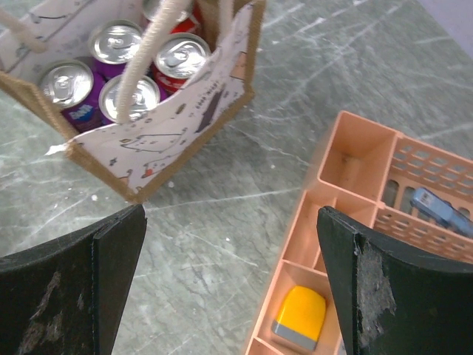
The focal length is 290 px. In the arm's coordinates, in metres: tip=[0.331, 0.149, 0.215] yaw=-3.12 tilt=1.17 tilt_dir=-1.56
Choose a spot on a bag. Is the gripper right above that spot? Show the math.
Bag: at (134, 155)
Where the gripper would land: (233, 239)
Gap right in the image ~ -0.094 m
Gap up in the image ~ 0.068 m
Image right, in the arm's axes = (cos(yaw), sin(yaw)) = (cos(-3.12), sin(-3.12)) = (-1.000, -0.022)
Image up, in the arm's axes = (-sin(yaw), cos(yaw)) = (0.022, -1.000)
Move = gap right * image right + gap up * image up = -0.094 * (-1.000, -0.022) + 0.068 * (0.022, -1.000) = (0.095, -0.066) m
New position = tip + move = (0.331, 0.149) + (0.095, -0.066) = (0.426, 0.083) m
Length of the move = sqrt(0.095**2 + (-0.066)**2) = 0.116 m
Lined up (within 0.02 m)? 0.116 >= 0.02, so no
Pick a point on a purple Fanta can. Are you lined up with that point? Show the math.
Purple Fanta can: at (72, 86)
Where the gripper would land: (233, 239)
Gap right in the image ~ -0.152 m
Gap up in the image ~ 0.128 m
Image right, in the arm's axes = (cos(yaw), sin(yaw)) = (cos(-3.12), sin(-3.12)) = (-1.000, -0.022)
Image up, in the arm's axes = (-sin(yaw), cos(yaw)) = (0.022, -1.000)
Move = gap right * image right + gap up * image up = -0.152 * (-1.000, -0.022) + 0.128 * (0.022, -1.000) = (0.155, -0.125) m
New position = tip + move = (0.331, 0.149) + (0.155, -0.125) = (0.486, 0.024) m
Length of the move = sqrt(0.155**2 + (-0.125)**2) = 0.199 m
Lined up (within 0.02 m)? 0.199 >= 0.02, so no
